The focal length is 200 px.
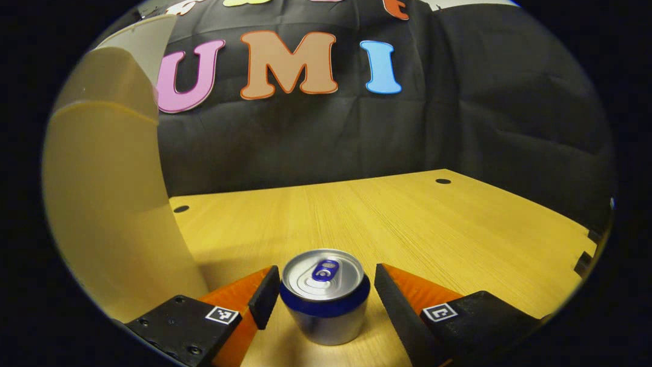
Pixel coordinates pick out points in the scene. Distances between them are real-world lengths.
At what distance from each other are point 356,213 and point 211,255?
322 mm

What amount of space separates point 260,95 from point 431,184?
0.636 metres

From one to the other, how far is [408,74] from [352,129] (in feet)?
1.169

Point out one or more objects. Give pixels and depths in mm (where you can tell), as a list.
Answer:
- white bin (109, 199)
- wooden desktop (425, 224): 355 mm
- silver pop can (325, 304)

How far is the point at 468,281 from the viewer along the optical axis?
0.607 feet

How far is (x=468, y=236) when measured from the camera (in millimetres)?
287

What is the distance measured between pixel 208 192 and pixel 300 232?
43.6cm

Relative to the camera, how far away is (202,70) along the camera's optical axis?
421 mm

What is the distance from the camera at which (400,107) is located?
0.619 meters

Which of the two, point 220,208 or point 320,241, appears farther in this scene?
point 220,208

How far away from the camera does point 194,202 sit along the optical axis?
50.8 cm

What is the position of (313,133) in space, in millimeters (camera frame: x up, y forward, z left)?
(188, 610, 41)

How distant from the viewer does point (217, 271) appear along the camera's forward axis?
239 mm

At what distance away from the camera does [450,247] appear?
0.878ft

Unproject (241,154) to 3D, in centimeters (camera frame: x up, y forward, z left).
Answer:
(10.6, 57.3, 27.5)

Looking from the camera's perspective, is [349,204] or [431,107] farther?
[431,107]

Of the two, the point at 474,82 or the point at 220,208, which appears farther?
the point at 474,82

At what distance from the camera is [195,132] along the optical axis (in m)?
0.496
